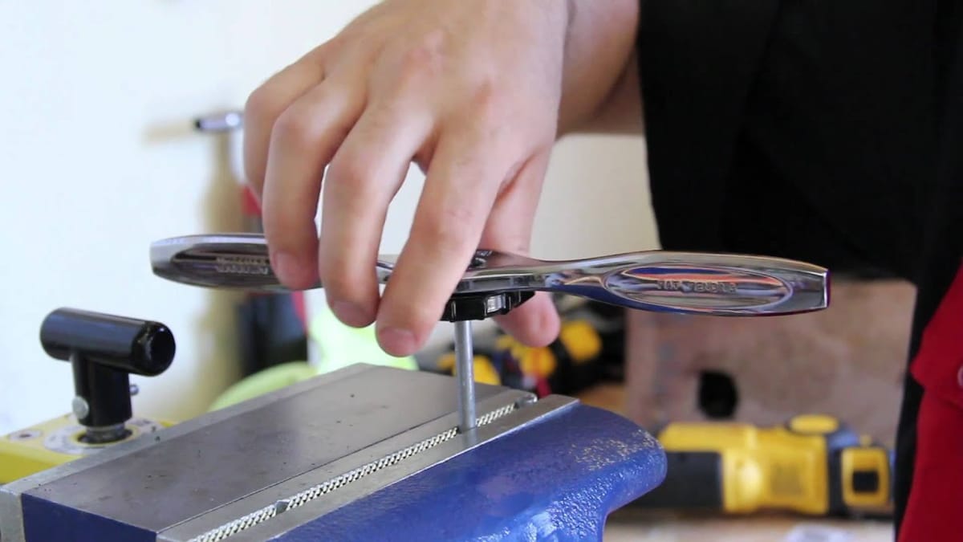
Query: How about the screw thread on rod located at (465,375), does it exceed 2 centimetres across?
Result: nope
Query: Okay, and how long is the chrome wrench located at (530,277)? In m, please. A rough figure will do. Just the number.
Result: 0.24
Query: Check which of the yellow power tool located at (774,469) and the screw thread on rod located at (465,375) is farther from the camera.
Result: yellow power tool
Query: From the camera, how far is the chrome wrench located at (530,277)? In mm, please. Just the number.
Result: 570
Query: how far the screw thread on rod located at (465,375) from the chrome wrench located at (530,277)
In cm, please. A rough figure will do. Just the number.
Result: 7
